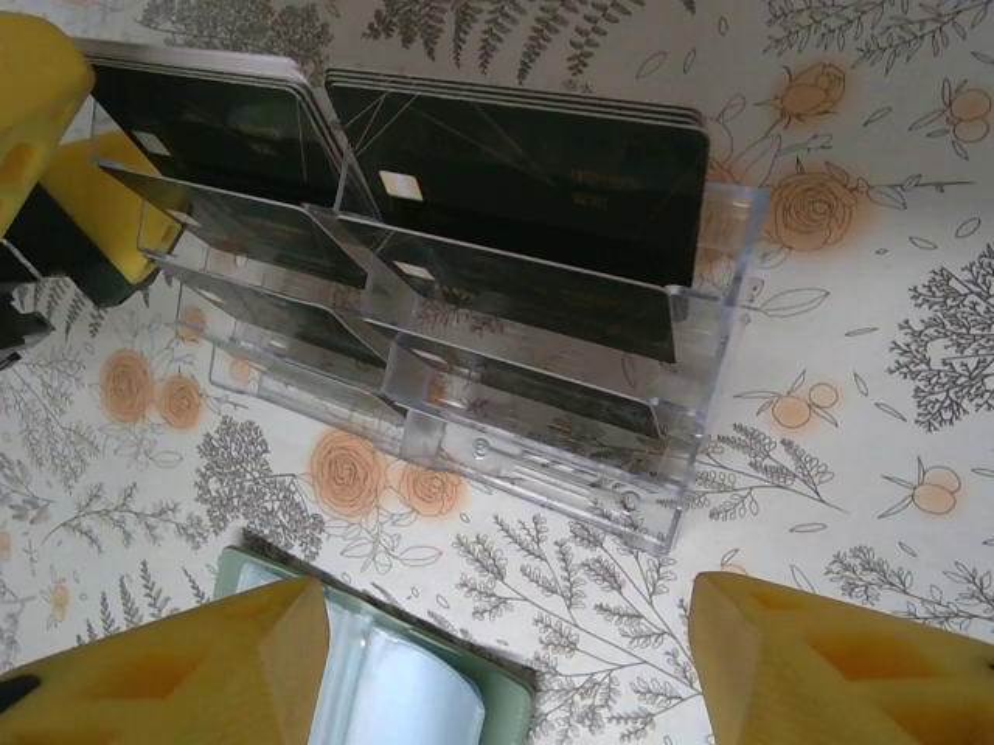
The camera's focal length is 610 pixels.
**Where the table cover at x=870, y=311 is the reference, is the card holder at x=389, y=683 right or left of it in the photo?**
left

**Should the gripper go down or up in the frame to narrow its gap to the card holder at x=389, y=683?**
down

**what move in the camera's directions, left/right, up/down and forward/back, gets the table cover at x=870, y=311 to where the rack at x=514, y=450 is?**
113 millimeters left, 50 millimeters down and 45 millimeters forward

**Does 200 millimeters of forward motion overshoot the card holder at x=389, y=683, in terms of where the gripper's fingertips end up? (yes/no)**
yes

